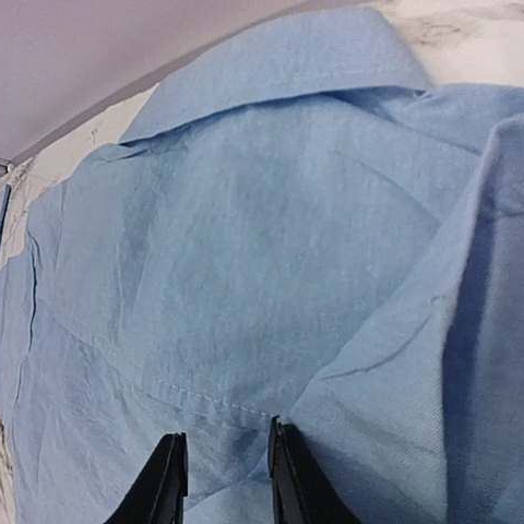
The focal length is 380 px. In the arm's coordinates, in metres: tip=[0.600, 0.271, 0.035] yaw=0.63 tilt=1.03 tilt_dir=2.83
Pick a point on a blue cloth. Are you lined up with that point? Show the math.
Blue cloth: pixel (325, 240)
Spot straight below the gripper: (261, 441)
Gap right in the picture ≈ 0.027 m
Gap up in the picture ≈ 0.056 m
Picture right, in the arm's axes = (cos(yaw), sin(yaw)) = (cos(0.63), sin(0.63)) = (0.808, 0.589)
Picture up, in the arm's axes = (-sin(yaw), cos(yaw)) = (-0.589, 0.808)
Move = gap right × picture right + gap up × picture up = 0.027 × (0.808, 0.589) + 0.056 × (-0.589, 0.808) = (-0.011, 0.061) m
New position = tip + move = (0.600, 0.271) + (-0.011, 0.061) = (0.589, 0.332) m
Distance to move = √((-0.011)² + 0.061²) = 0.062 m
Lined up (within 0.02 m)? 0.062 ≥ 0.02, so no
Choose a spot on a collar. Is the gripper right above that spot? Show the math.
Collar: pixel (337, 49)
Spot straight below the gripper: (261, 441)
Gap right in the picture ≈ 0.046 m
Gap up in the picture ≈ 0.112 m
Picture right, in the arm's axes = (cos(yaw), sin(yaw)) = (cos(0.63), sin(0.63)) = (0.808, 0.589)
Picture up, in the arm's axes = (-sin(yaw), cos(yaw)) = (-0.589, 0.808)
Move = gap right × picture right + gap up × picture up = 0.046 × (0.808, 0.589) + 0.112 × (-0.589, 0.808) = (-0.029, 0.118) m
New position = tip + move = (0.600, 0.271) + (-0.029, 0.118) = (0.571, 0.389) m
Distance to move = √((-0.029)² + 0.118²) = 0.122 m
Lined up (within 0.02 m)? 0.122 ≥ 0.02, so no
